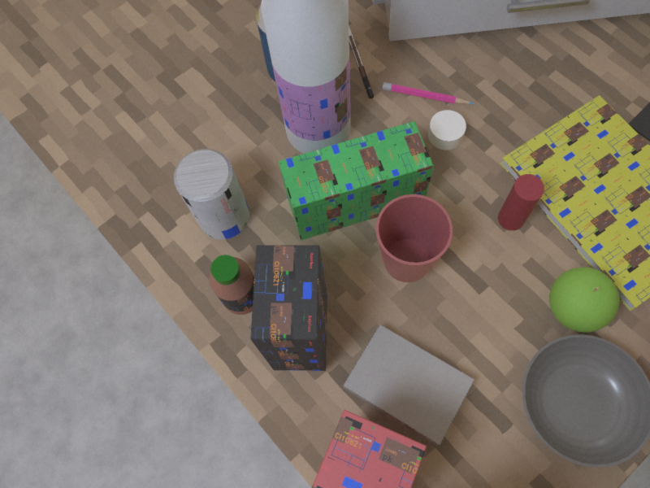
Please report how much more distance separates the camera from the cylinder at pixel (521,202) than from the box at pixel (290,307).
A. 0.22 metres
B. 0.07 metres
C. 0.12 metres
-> C
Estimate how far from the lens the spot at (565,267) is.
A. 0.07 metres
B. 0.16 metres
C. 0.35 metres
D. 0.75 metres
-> D
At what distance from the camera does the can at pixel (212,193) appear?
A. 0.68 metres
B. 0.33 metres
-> A
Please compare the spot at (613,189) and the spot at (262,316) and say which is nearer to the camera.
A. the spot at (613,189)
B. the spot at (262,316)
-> B
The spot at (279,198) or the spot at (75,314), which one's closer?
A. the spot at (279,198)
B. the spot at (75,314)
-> A
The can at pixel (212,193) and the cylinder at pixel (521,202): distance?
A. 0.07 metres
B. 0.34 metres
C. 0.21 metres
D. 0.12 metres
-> B
